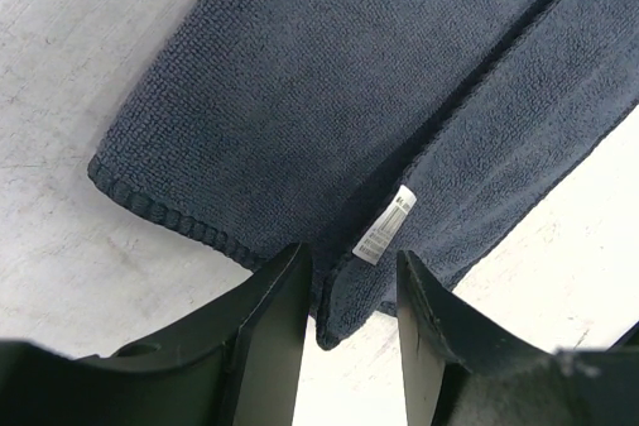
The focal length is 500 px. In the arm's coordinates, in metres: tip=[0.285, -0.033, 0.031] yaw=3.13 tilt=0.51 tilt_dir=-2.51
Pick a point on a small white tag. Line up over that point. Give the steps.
Small white tag: pixel (375, 240)
Going straight down, the gripper lands at: (332, 226)
Gap right in the image ≈ 0.012 m
Gap up in the image ≈ -0.004 m
Image right, in the arm's axes = (cos(yaw), sin(yaw)) = (cos(3.13), sin(3.13)) = (-1.000, 0.012)
Image up, in the arm's axes = (-sin(yaw), cos(yaw)) = (-0.012, -1.000)
Move = gap right * image right + gap up * image up = 0.012 * (-1.000, 0.012) + (-0.004) * (-0.012, -1.000) = (-0.012, 0.004) m
Target = tip + move = (0.285, -0.033) + (-0.012, 0.004) = (0.273, -0.029) m
Length of the move = sqrt((-0.012)^2 + 0.004^2) = 0.013 m
Lined up before the move (within 0.02 m)? 0.013 < 0.02, so yes
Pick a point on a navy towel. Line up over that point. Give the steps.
Navy towel: pixel (445, 44)
Going straight down, the gripper lands at: (332, 226)
Gap right in the image ≈ 0.038 m
Gap up in the image ≈ 0.054 m
Image right, in the arm's axes = (cos(yaw), sin(yaw)) = (cos(3.13), sin(3.13)) = (-1.000, 0.012)
Image up, in the arm's axes = (-sin(yaw), cos(yaw)) = (-0.012, -1.000)
Move = gap right * image right + gap up * image up = 0.038 * (-1.000, 0.012) + 0.054 * (-0.012, -1.000) = (-0.039, -0.054) m
Target = tip + move = (0.285, -0.033) + (-0.039, -0.054) = (0.246, -0.087) m
Length of the move = sqrt((-0.039)^2 + (-0.054)^2) = 0.067 m
Lined up before the move (within 0.02 m)? 0.067 >= 0.02, so no
